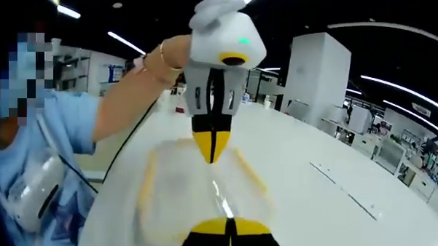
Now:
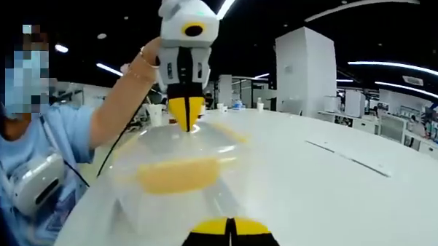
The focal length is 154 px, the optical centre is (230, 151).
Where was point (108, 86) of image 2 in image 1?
[118, 57]
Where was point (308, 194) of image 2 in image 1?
[305, 233]
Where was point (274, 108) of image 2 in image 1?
[279, 106]
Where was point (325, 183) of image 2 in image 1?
[320, 222]
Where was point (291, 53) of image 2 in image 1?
[307, 55]
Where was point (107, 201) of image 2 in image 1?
[119, 219]
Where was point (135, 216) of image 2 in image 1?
[153, 242]
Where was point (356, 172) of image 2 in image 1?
[349, 211]
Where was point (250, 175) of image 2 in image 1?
[257, 204]
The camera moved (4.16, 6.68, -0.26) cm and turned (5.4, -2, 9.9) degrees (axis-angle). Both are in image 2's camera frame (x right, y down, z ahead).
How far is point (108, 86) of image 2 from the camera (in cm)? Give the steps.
Same point in image 1: (118, 57)
Lens distortion: too large to triangulate
Depth ≈ 415.0 cm
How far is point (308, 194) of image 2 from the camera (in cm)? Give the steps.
Same point in image 1: (305, 233)
Lens distortion: too large to triangulate
Depth ≈ 18.5 cm
